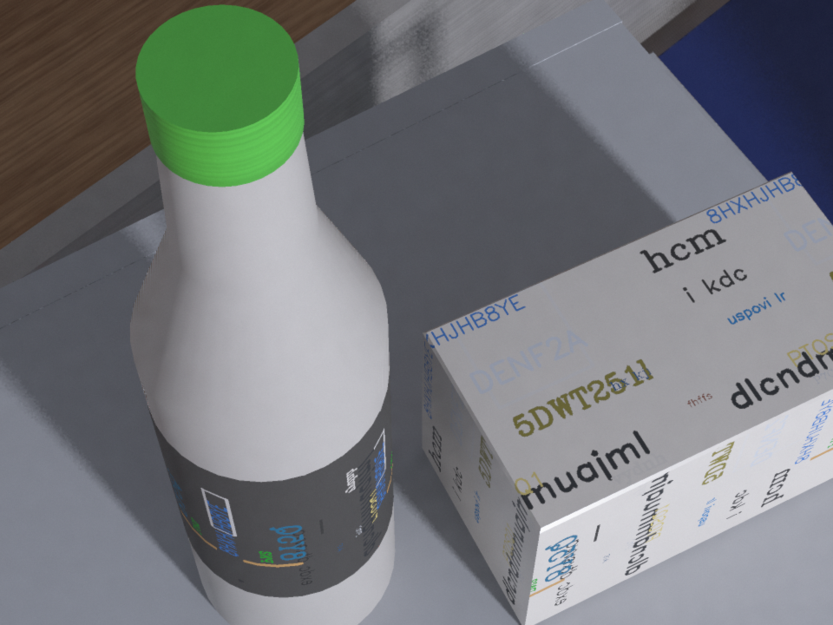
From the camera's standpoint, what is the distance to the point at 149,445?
0.520 metres

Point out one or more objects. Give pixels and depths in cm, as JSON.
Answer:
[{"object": "bottle", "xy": [260, 336], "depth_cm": 34.9}]

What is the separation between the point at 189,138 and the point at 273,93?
0.017m

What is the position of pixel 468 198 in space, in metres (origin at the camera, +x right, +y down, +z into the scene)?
(0.018, -0.039, 0.568)

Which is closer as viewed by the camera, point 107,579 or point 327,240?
point 327,240

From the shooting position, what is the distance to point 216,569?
1.476 ft

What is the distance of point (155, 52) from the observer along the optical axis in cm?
30.4

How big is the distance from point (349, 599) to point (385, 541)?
20 mm

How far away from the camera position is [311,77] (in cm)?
85.7

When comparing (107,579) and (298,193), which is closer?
(298,193)

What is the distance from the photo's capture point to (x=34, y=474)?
0.515m

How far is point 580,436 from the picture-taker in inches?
17.29

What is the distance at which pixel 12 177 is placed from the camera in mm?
2124

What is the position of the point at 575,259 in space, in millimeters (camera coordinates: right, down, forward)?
(54, -18, 555)

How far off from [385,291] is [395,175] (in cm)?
4.7

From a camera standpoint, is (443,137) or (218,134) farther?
(443,137)

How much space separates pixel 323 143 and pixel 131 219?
10.51 inches

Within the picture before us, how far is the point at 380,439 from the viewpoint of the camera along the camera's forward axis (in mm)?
409
